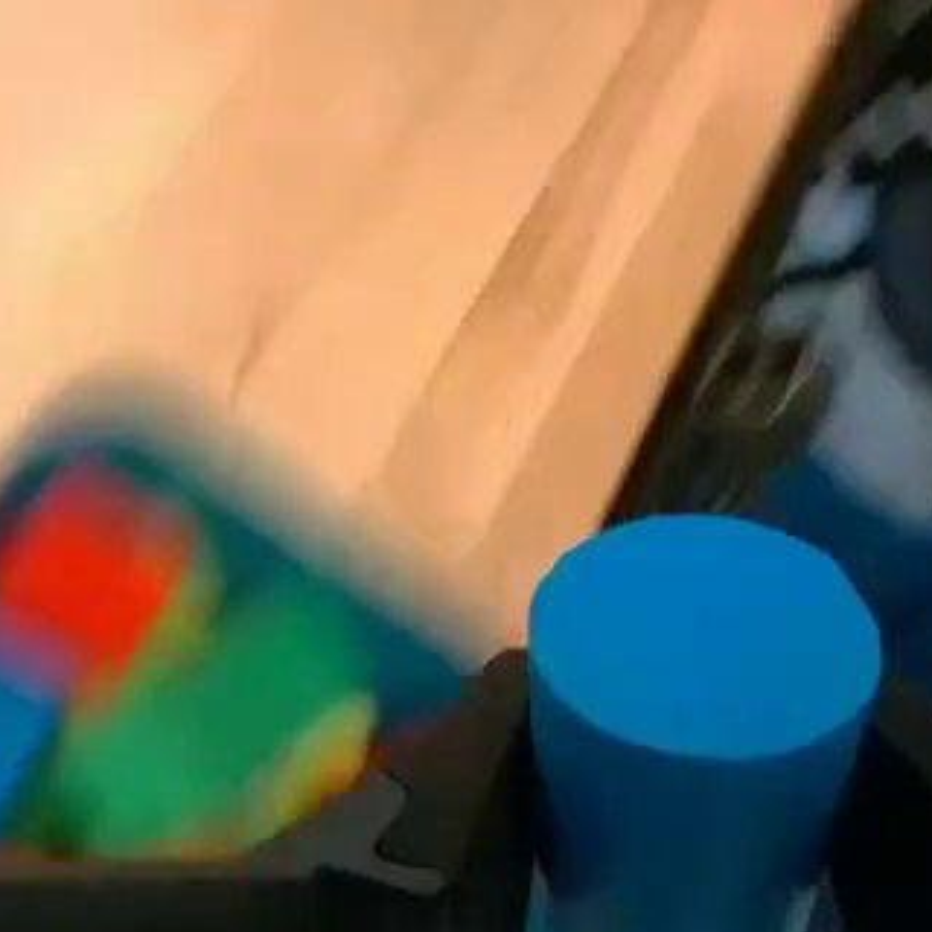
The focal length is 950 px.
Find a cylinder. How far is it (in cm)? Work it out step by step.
Position in the image: (706, 656)
Opposite edges: (543, 782), (846, 782)
Apparent size = 846 - 543 = 303 px
Physical size ≈ 2.6 cm
Distance from the camera = focal length * physical size / apparent size = 950 * 2.6 / 303 = 8.2 cm
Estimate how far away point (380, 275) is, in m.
0.29
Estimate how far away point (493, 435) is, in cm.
32.5
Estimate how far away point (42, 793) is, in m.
0.17
